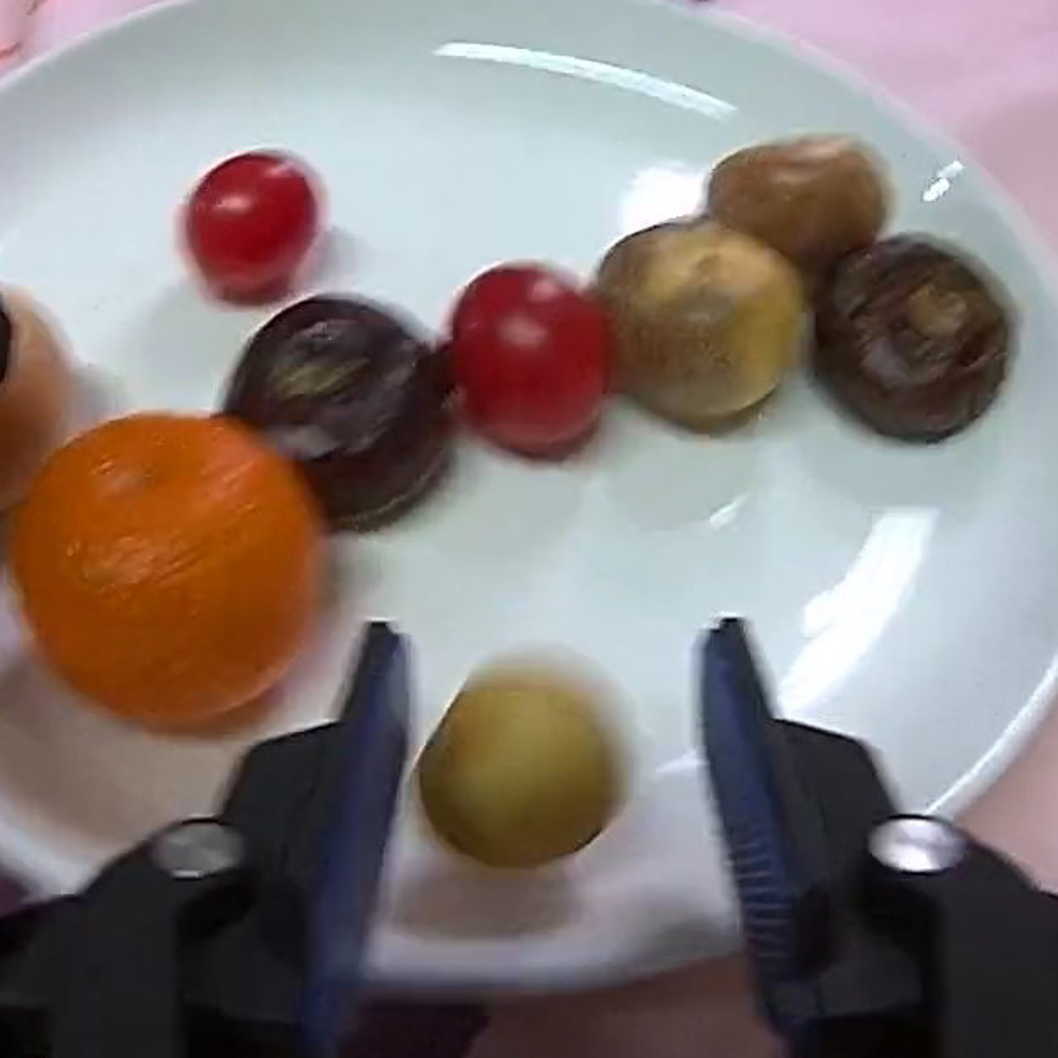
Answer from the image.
If they were exactly equal in size, which would fill more of the frame: the dark brown oblong fruit at x=908, y=333 or the small yellow-green round fruit at x=523, y=768?
[1] the small yellow-green round fruit
[2] the dark brown oblong fruit
[1]
Starting at the dark brown oblong fruit at x=908, y=333 in the picture, which direction, right or left, leads horizontally to the small yellow-green round fruit at x=523, y=768?
[1] left
[2] right
[1]
In the camera image, is it false that the dark brown oblong fruit at x=908, y=333 isn't on the small yellow-green round fruit at x=523, y=768's left?
[1] yes
[2] no
[2]
With one ping from a sonar on the camera, would it pick up the echo off the dark brown oblong fruit at x=908, y=333 before the one off the small yellow-green round fruit at x=523, y=768?
[1] yes
[2] no
[2]
